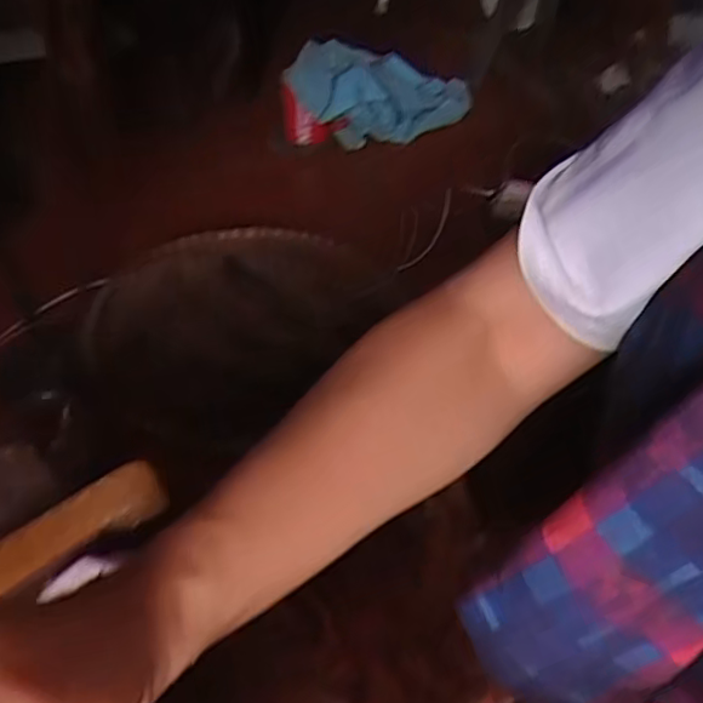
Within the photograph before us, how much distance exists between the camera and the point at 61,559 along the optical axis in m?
0.421

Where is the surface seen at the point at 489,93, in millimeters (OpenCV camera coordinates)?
(224, -419, 1163)

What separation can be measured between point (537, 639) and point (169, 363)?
0.589 m

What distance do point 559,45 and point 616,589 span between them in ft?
3.843

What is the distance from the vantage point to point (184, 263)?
2.685ft

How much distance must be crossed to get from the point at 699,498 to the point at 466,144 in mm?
986

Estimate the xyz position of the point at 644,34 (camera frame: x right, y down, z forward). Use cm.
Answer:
(48.9, -53.0, 119.5)

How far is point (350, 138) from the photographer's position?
1039mm

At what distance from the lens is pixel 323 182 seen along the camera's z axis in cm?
107.1

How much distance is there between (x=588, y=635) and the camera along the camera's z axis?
24.0cm

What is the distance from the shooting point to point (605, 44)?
1.198 m

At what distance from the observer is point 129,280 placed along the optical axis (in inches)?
31.49

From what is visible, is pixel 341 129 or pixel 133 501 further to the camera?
pixel 341 129

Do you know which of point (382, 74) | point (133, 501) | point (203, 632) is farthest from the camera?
point (382, 74)

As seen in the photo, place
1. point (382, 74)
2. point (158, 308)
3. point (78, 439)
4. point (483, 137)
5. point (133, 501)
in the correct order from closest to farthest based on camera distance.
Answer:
1. point (133, 501)
2. point (78, 439)
3. point (158, 308)
4. point (382, 74)
5. point (483, 137)

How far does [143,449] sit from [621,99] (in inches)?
39.39

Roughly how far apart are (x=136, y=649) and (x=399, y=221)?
0.746 m

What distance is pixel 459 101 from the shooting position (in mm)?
1134

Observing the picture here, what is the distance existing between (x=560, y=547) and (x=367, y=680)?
105 mm

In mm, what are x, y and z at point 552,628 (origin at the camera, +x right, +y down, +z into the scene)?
(69, 95, 244)

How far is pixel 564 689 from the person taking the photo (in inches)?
10.11

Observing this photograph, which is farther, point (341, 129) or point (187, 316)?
point (341, 129)
